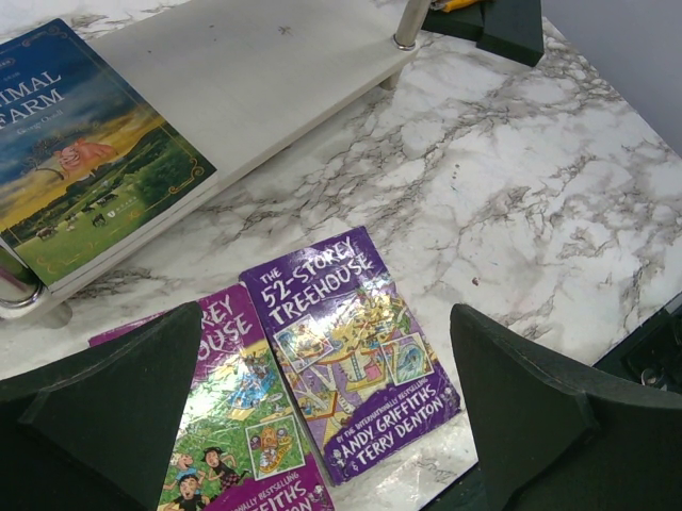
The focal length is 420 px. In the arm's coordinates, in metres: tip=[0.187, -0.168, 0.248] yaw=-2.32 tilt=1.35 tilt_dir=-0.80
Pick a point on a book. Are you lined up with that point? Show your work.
Book: at (373, 389)
Spot straight below the gripper: (280, 400)
Error right in the image ≈ 0.080 m
Error up in the image ≈ 0.013 m
Image right, in the arm's axes = (cos(yaw), sin(yaw)) = (cos(-2.32), sin(-2.32)) = (-0.681, -0.732)
Image up, in the arm's axes = (-sin(yaw), cos(yaw)) = (0.732, -0.681)
Move = error right * image right + error up * image up = 0.080 * (-0.681, -0.732) + 0.013 * (0.732, -0.681) = (-0.045, -0.067) m
Target = tip + move = (0.187, -0.168) + (-0.045, -0.067) = (0.142, -0.235) m
Length of the move = sqrt((-0.045)^2 + (-0.067)^2) = 0.081 m
Lined up (within 0.02 m)? 0.081 >= 0.02, so no
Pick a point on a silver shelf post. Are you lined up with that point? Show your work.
Silver shelf post: at (408, 26)
Spot straight below the gripper: (280, 400)
Error right in the image ≈ 0.113 m
Error up in the image ≈ 0.401 m
Image right, in the arm's axes = (cos(yaw), sin(yaw)) = (cos(-2.32), sin(-2.32)) = (-0.681, -0.732)
Image up, in the arm's axes = (-sin(yaw), cos(yaw)) = (0.732, -0.681)
Move = error right * image right + error up * image up = 0.113 * (-0.681, -0.732) + 0.401 * (0.732, -0.681) = (0.217, -0.356) m
Target = tip + move = (0.187, -0.168) + (0.217, -0.356) = (0.404, -0.524) m
Length of the move = sqrt(0.217^2 + (-0.356)^2) = 0.417 m
Lined up (within 0.02 m)? 0.417 >= 0.02, so no
